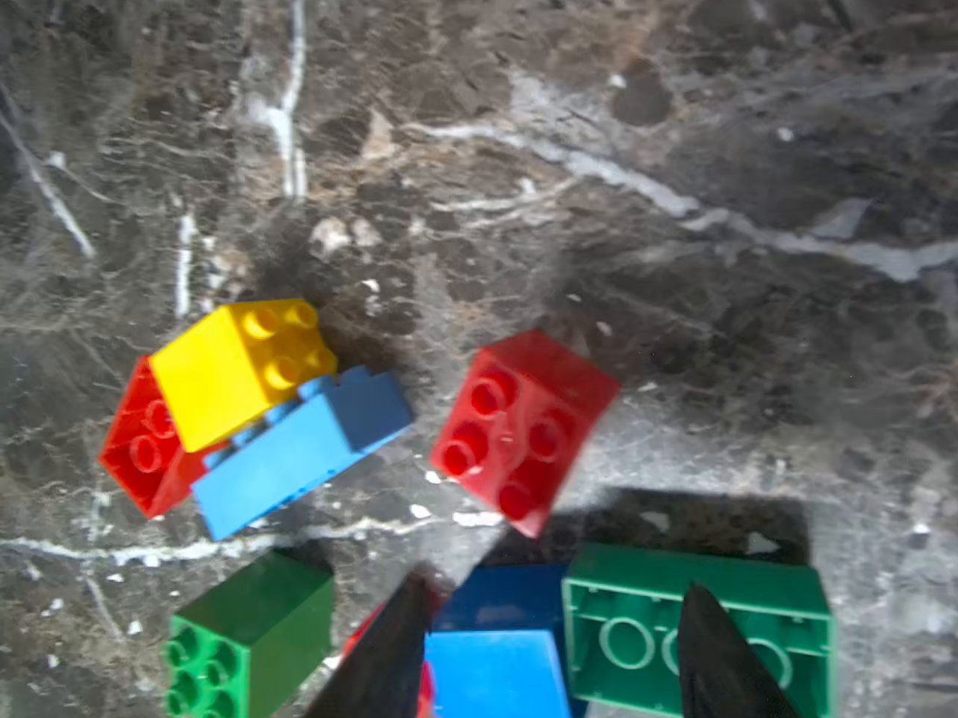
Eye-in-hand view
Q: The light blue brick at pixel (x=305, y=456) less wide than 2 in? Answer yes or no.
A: Yes.
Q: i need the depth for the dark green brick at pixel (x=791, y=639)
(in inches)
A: Its depth is about 4.6 in.
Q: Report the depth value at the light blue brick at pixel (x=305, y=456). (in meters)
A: 0.145 m, roughly.
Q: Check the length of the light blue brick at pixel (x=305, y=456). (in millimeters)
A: I'd put the light blue brick at pixel (x=305, y=456) at 72 mm.
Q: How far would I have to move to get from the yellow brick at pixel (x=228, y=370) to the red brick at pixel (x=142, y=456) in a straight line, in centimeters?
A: Roughly 7.0 cm in a straight line.
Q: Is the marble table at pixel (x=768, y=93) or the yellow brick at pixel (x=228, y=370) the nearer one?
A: The marble table is nearer.
